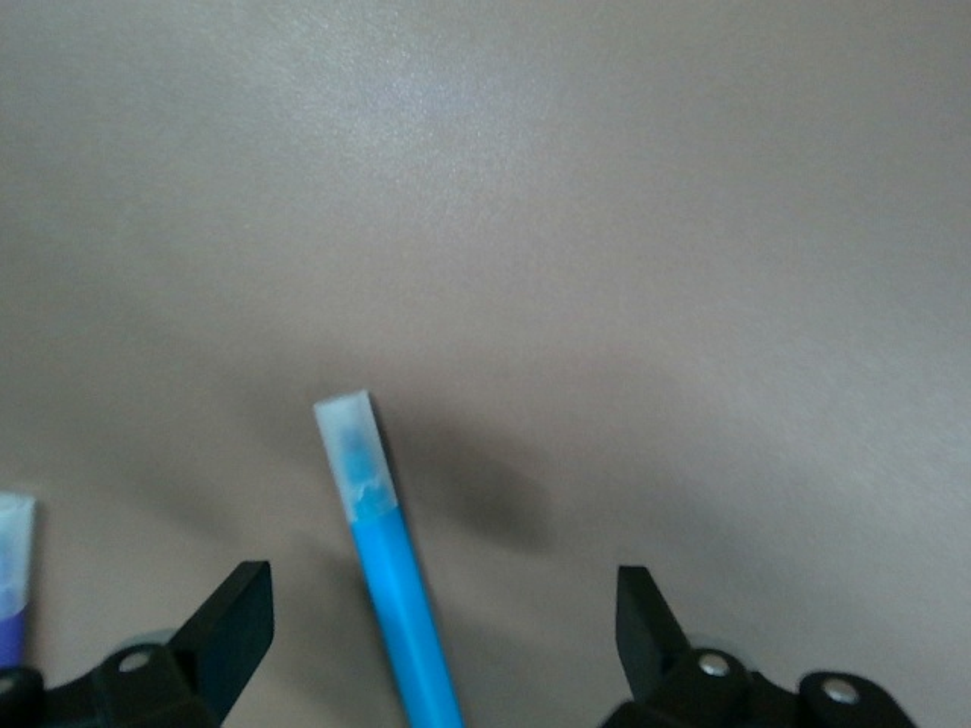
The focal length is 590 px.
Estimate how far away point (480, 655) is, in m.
0.184
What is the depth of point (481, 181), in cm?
16.3
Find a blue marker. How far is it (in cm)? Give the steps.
Position in the image: (398, 586)
Opposite edges: (363, 573), (415, 557)
Size in pixels = √((415 - 363)² + (573 - 557)²) = 54 px
Physical size ≈ 1.6 cm
Depth = focal length × physical size / size in pixels = 590 × 1.6 / 54 = 17.5 cm
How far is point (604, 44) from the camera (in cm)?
15.8
